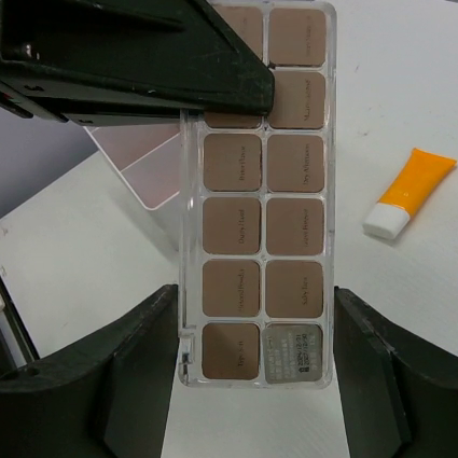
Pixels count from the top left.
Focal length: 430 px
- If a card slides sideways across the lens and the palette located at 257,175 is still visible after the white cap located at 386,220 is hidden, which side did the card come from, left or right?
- right
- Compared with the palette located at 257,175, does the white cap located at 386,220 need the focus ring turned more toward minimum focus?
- no
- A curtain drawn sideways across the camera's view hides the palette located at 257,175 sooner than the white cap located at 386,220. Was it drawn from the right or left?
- left
